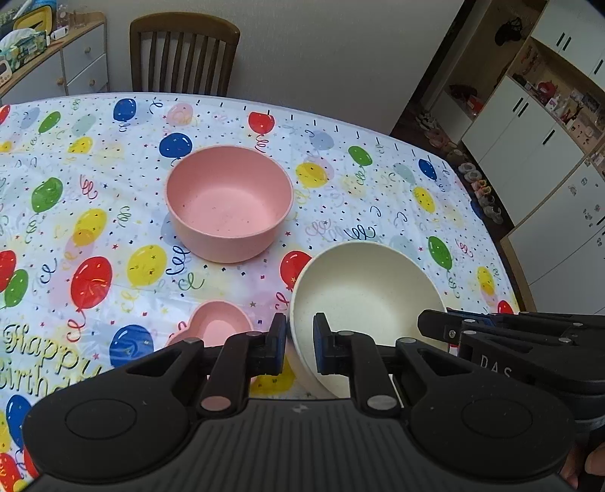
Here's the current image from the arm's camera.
the pink bowl at (x=228, y=202) camera distance: 29 cm
3D dist the pink bowl at (x=228, y=202) to the small pink heart-shaped dish at (x=215, y=321): 13 cm
line length the wooden chair at (x=186, y=23) to the spot at (x=435, y=153): 211 cm
the small pink heart-shaped dish at (x=215, y=321) range from camera: 22 cm
the wooden chair at (x=186, y=23) depth from viewpoint: 65 cm
the cream bowl at (x=363, y=291) depth value: 20 cm
range to the spot at (x=435, y=153): 211 cm
deeper of the spot at (x=517, y=195) and the spot at (x=110, y=131): the spot at (x=517, y=195)
